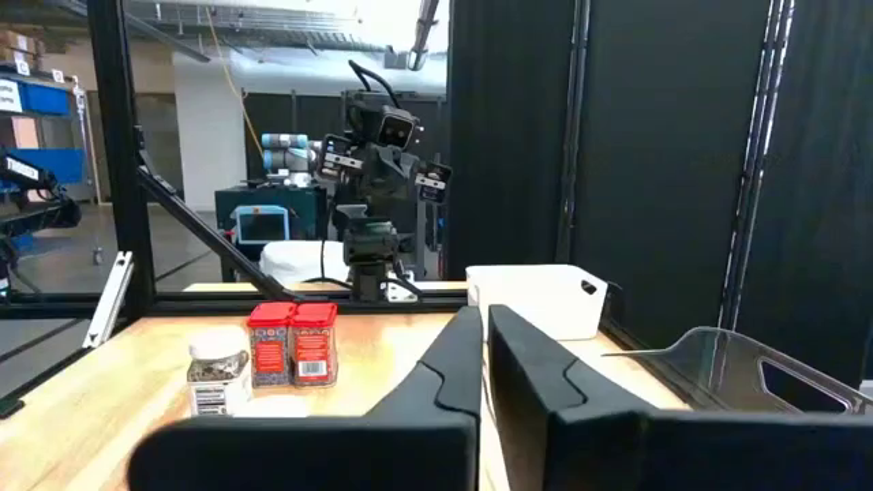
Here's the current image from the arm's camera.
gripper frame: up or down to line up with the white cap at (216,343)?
down

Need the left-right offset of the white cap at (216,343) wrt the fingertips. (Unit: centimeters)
left: 20.1 centimeters

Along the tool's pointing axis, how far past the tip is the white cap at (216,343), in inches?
around 8.8 inches

